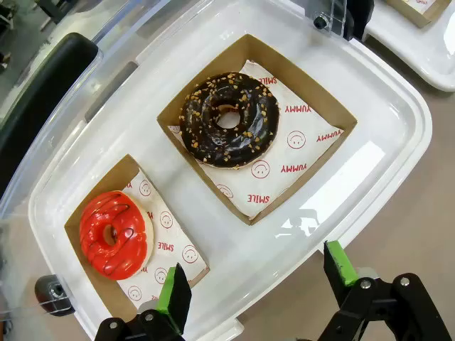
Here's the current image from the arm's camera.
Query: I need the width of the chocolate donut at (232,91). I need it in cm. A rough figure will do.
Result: 9 centimeters
